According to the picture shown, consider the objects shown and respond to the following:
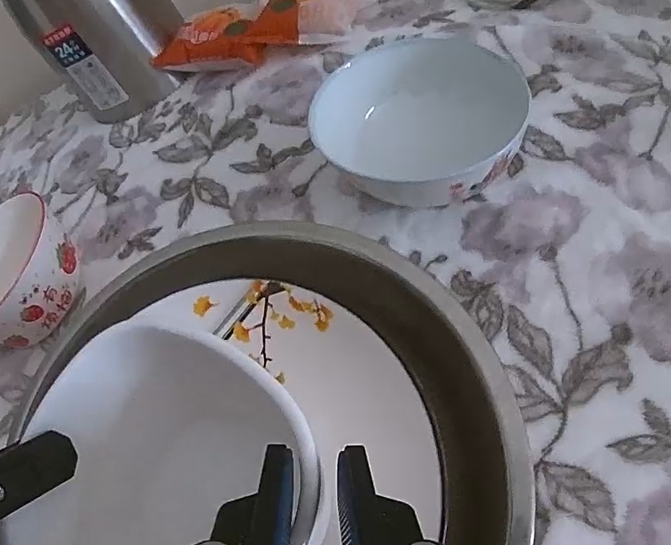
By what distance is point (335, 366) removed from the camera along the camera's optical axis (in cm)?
18.1

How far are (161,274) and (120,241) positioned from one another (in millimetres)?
135

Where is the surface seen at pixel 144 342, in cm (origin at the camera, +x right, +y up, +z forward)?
(-6.0, -2.1, 14.5)

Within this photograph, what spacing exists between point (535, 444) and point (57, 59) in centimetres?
44.8

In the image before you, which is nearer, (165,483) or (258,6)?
(165,483)

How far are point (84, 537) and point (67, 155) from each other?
0.40 meters

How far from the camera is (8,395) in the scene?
0.29m

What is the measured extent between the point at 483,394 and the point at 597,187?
16.1 cm

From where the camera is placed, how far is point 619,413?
18.3cm

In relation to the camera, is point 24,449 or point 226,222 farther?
point 226,222

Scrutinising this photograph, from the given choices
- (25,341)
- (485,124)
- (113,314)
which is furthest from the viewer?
(25,341)

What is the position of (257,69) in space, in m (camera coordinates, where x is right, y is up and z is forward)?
(-0.063, 0.172, 0.384)

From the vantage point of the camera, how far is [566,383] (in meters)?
0.20

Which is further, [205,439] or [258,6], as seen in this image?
[258,6]

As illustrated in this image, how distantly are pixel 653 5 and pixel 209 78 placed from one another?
400 mm

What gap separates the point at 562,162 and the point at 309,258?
0.535ft

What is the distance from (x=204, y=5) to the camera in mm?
488

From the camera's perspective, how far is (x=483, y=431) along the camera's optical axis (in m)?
0.14

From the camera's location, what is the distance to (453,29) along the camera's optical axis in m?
0.34

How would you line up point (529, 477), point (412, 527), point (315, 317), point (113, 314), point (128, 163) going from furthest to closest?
1. point (128, 163)
2. point (113, 314)
3. point (315, 317)
4. point (529, 477)
5. point (412, 527)

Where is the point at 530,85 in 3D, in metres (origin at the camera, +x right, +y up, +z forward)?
(0.130, 0.127, 0.292)

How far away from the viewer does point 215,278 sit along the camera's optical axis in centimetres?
21.1

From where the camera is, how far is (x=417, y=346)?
0.17 metres
